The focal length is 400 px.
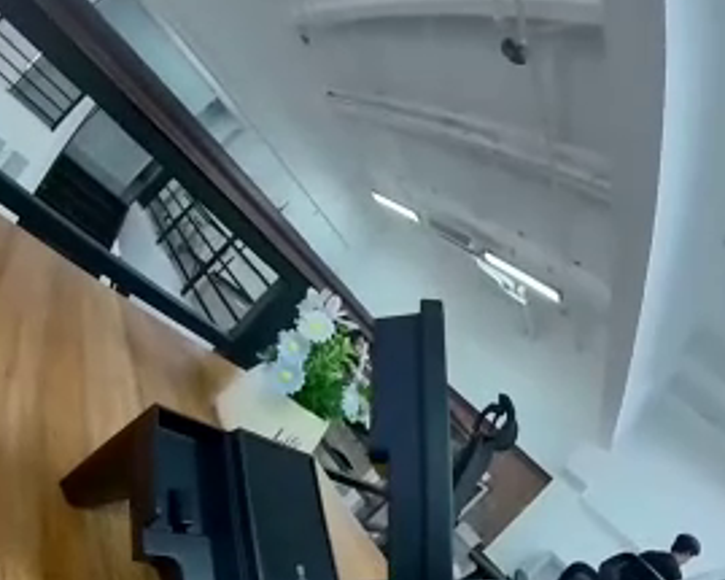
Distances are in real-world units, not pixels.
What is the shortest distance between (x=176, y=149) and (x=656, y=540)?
5046 millimetres

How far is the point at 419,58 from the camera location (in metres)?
3.63

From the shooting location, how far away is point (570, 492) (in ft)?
12.94

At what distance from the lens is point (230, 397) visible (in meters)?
0.44

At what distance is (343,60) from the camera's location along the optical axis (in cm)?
454.9

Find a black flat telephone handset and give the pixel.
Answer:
(413,432)

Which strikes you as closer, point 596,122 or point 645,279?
point 645,279

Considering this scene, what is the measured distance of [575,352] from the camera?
186.10 inches

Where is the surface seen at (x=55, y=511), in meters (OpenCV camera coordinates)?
(-0.168, 0.109, 0.172)

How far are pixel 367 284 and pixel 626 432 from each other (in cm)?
376.2

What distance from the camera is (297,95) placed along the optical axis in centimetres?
514.5

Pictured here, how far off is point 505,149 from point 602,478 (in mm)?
3709

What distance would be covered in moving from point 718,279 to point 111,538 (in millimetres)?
3818

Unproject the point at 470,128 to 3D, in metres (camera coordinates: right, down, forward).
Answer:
(0.984, -1.555, 3.753)

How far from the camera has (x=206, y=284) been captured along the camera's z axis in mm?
3662

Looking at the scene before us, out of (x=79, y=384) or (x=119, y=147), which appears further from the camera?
(x=119, y=147)

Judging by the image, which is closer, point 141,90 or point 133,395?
point 133,395

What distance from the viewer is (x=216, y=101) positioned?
479.4cm
